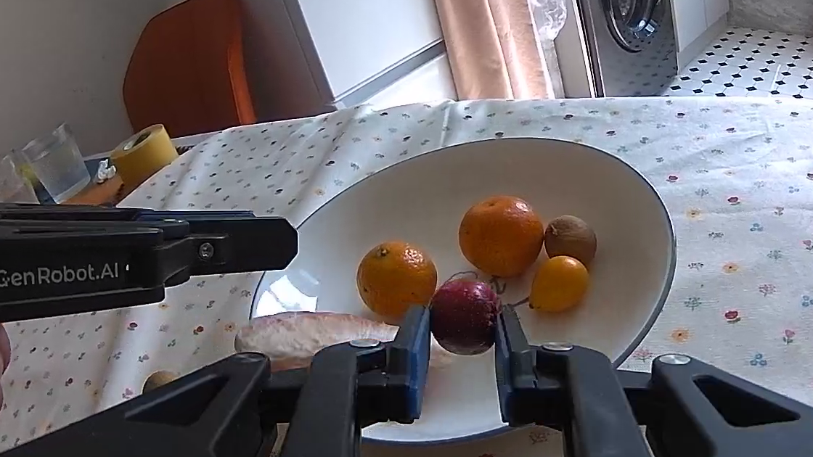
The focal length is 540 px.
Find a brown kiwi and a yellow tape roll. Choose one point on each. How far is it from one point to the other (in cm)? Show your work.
Brown kiwi: pixel (570, 239), depth ≈ 25.8 cm
Yellow tape roll: pixel (142, 147), depth ≈ 54.8 cm
Difference in the image plane ≈ 43.3 cm
Depth difference = 54.8 - 25.8 = 29.0 cm
Total distance = sqrt(difference in the image plane^2 + depth difference^2) = sqrt(43.3^2 + 29.0^2) = 52.1 cm
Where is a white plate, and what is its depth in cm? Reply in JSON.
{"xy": [633, 320], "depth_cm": 19.8}
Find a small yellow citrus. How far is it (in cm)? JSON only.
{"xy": [558, 284], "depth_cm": 24.2}
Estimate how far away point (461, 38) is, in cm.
124.7
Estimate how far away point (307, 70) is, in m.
1.076
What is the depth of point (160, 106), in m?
1.191
